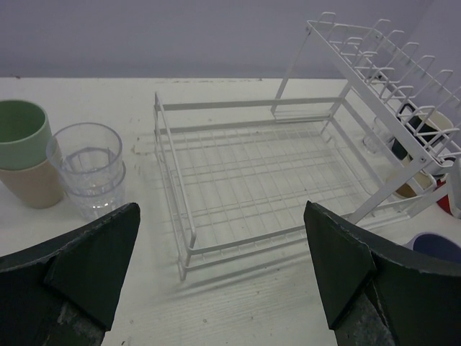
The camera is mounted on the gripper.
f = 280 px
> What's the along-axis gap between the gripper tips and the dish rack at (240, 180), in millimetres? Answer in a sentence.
The remaining forward travel before the fingers are even with the dish rack at (240, 180) is 267 mm.
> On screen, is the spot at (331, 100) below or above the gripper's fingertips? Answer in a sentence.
In the picture, the spot at (331, 100) is above the gripper's fingertips.
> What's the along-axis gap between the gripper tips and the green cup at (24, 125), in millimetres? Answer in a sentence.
The remaining forward travel before the fingers are even with the green cup at (24, 125) is 201 mm.
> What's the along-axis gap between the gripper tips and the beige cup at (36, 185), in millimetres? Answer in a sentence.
The remaining forward travel before the fingers are even with the beige cup at (36, 185) is 153 mm.
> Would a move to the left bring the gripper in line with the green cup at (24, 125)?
Yes
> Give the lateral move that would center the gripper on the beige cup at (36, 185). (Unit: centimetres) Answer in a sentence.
I need to move sideways to line up with the beige cup at (36, 185), and the move is 25.0 cm left.
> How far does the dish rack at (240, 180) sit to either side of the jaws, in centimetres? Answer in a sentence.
The lateral shift required before the jaws line up with the dish rack at (240, 180) is 2.1 cm right.
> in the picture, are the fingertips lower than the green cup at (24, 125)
Yes.
